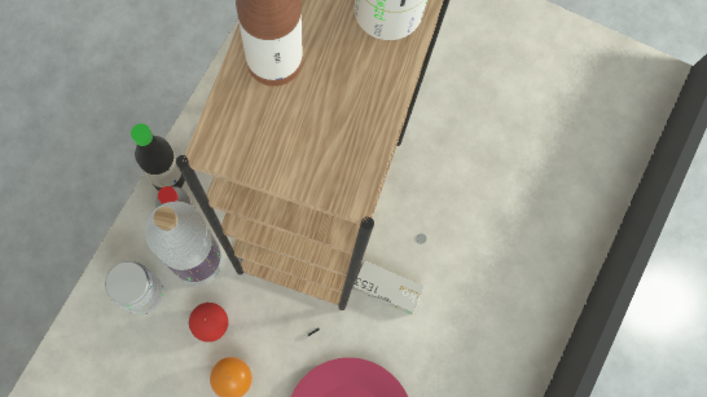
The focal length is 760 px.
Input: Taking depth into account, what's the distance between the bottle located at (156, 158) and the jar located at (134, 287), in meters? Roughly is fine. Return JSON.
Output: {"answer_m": 0.2}
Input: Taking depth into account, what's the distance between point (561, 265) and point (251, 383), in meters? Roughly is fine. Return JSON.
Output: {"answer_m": 0.6}
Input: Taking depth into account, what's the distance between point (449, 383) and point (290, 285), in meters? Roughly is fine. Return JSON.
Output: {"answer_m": 0.3}
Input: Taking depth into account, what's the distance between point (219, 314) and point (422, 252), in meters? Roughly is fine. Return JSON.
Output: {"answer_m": 0.4}
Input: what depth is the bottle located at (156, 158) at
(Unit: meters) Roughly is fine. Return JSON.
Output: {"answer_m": 1.2}
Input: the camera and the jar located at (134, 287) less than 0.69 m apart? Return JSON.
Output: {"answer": false}
